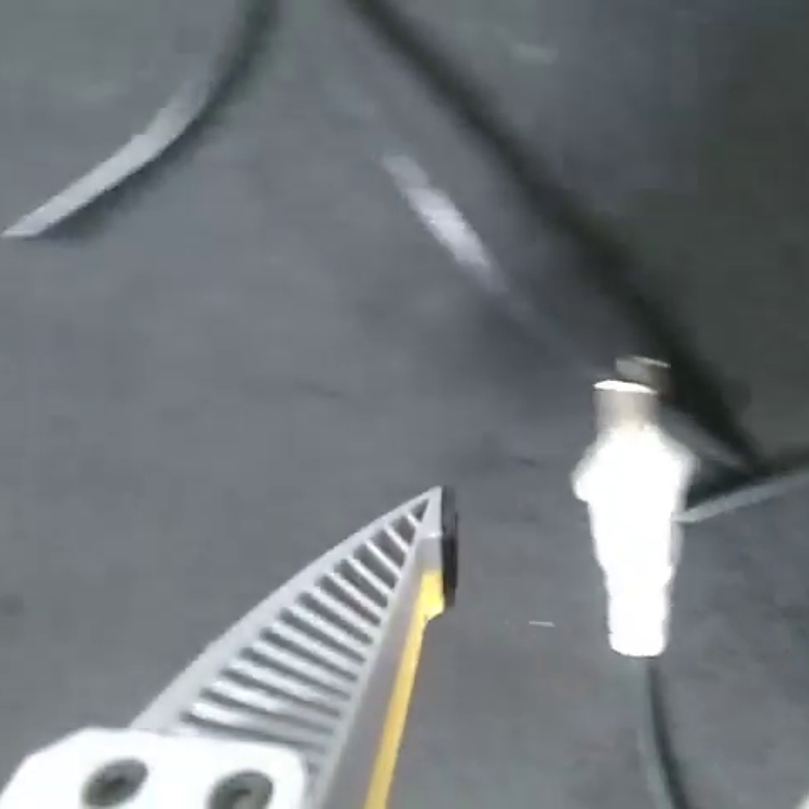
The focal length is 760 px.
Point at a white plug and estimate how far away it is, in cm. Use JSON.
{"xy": [631, 479], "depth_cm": 14.0}
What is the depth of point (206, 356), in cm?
16.1
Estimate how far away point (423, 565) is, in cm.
11.2
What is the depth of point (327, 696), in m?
0.086
